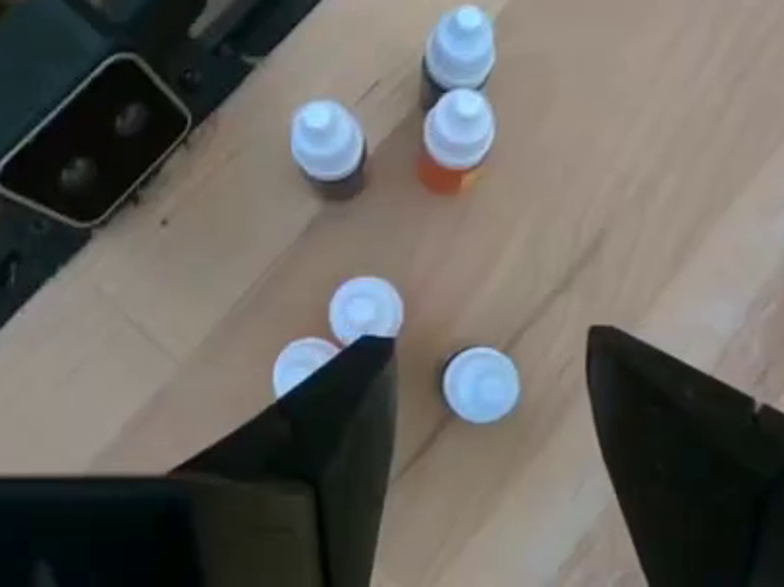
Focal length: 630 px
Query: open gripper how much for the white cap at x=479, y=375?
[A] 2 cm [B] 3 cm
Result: A
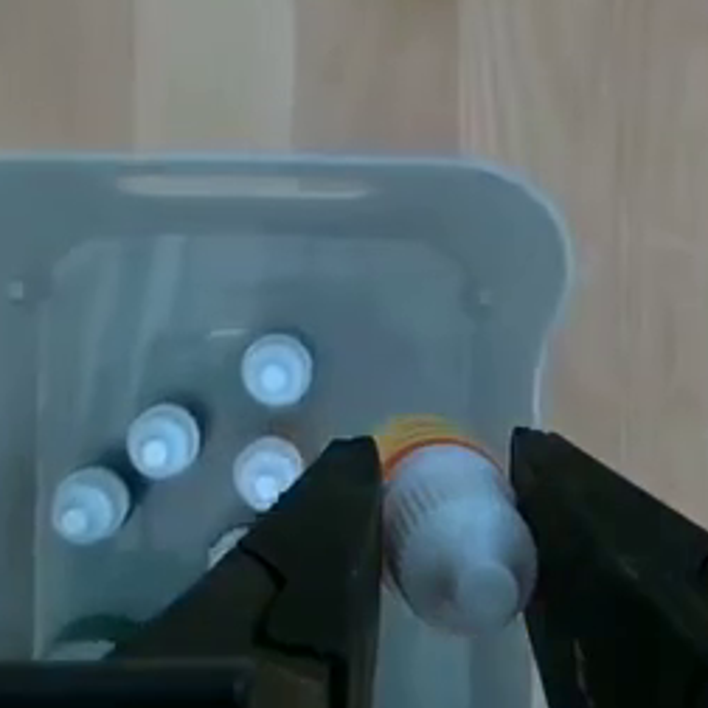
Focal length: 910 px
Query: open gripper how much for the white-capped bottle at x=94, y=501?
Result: 2 cm
